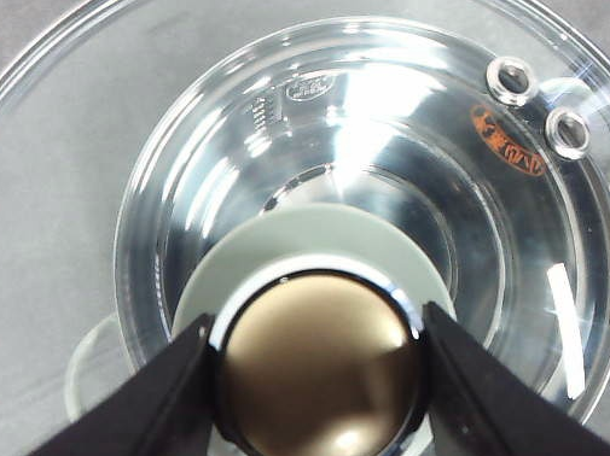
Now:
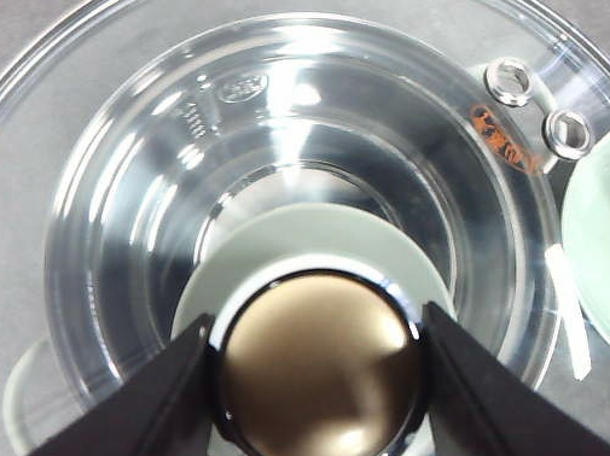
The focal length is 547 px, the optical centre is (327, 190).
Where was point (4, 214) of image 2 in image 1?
[58, 194]
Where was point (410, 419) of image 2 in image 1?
on the gripper
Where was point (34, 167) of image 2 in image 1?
[89, 150]
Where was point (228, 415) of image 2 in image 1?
on the gripper
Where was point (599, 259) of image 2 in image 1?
out of view
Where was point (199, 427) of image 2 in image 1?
on the gripper
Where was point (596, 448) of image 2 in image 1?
on the gripper
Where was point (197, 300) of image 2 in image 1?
moved
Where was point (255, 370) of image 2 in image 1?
on the gripper
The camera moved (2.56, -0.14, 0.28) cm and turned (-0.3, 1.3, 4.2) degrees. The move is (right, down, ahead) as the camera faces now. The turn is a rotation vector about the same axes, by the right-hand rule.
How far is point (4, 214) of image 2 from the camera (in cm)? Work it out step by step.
Same point in image 1: (58, 194)
Lens distortion: small
Without the rotation = (58, 194) rotated by (0.3, -1.3, -4.2) degrees = (43, 212)
Shift in x = 43 - 4 = 39 px
Pixels from centre = 43 - 327 = -284 px
Depth = (focal length * move right - pixels from centre * move ahead) / shift = (547 * 2.56 - (-284) * 0.28) / 39 = (1400.32 - (-79.52)) / 39 = 1479.84 / 39 = 37.9 cm
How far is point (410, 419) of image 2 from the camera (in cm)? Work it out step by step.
Same point in image 1: it moves with the camera, so can't triangulate
Estimated depth: about 8.0 cm
